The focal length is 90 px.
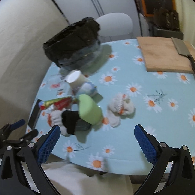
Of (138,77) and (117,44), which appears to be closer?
(138,77)

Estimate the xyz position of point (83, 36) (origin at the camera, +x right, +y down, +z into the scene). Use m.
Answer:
(-0.047, -0.212, 0.266)

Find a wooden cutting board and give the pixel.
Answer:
(170,55)

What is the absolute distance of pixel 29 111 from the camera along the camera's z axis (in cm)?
45.3

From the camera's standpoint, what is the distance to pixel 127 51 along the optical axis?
1.227 feet

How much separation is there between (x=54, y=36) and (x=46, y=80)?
0.270 metres

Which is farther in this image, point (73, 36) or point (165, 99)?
point (73, 36)

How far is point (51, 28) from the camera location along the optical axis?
1.883 ft

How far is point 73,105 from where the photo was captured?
34.0 cm

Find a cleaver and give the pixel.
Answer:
(185, 52)

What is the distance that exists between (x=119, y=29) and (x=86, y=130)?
3.247 ft

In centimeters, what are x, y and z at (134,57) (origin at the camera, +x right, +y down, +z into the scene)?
(15.8, -17.0, 34.5)

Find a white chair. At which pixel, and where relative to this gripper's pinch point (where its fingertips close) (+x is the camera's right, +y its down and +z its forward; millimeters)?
(114, 24), offset (181, -794, 588)

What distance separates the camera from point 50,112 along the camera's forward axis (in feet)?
0.909

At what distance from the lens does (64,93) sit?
38.9 cm

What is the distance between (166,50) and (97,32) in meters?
0.310

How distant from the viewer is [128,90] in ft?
0.953

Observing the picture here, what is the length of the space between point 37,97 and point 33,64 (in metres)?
0.236

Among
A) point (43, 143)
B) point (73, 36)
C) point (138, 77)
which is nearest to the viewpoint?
point (43, 143)

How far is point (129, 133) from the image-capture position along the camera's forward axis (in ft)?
0.750
